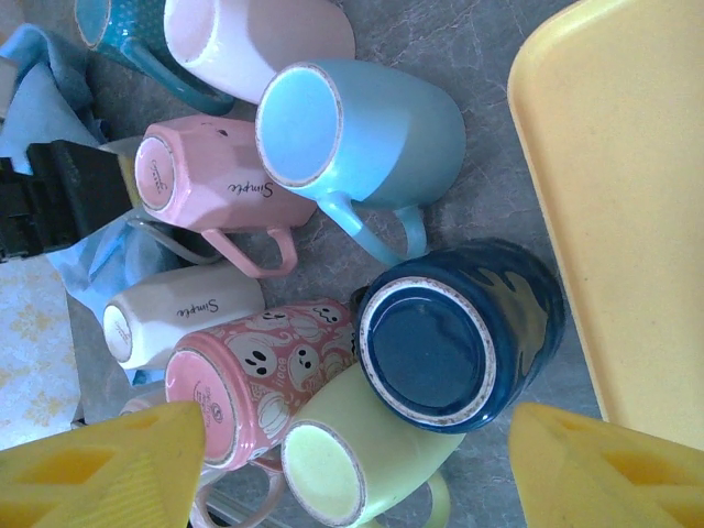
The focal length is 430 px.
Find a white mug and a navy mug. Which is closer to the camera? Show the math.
White mug: pixel (233, 43), depth ≈ 23.6 cm
Navy mug: pixel (460, 325), depth ≈ 18.5 cm
Comparison: 18.5 < 23.6
Closer: navy mug
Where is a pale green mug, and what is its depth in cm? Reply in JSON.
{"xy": [353, 459], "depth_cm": 20.8}
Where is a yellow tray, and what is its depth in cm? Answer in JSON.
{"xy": [607, 79], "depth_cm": 21.0}
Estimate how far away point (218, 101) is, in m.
0.338
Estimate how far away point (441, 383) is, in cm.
19.5
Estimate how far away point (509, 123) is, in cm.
24.4
